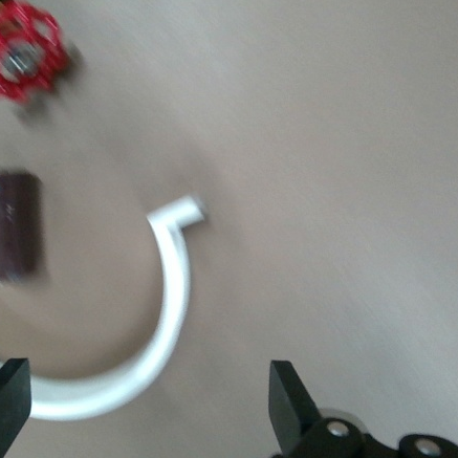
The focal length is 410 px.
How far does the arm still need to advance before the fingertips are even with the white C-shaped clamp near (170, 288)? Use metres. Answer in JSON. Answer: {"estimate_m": 0.05}
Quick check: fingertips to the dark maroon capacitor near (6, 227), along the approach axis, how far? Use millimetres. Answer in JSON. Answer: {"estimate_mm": 64}
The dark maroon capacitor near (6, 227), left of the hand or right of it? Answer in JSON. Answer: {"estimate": "left"}
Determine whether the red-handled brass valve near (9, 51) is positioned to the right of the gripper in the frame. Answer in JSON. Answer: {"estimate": false}
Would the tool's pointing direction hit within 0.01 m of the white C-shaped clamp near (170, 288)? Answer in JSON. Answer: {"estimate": false}
